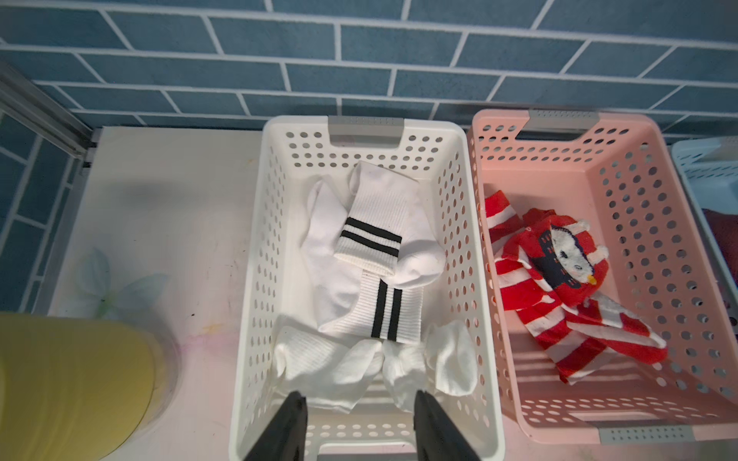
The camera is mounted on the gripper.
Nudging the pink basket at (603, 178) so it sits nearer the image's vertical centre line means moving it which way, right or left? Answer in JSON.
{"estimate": "left"}
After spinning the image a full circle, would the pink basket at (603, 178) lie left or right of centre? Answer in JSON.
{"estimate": "right"}
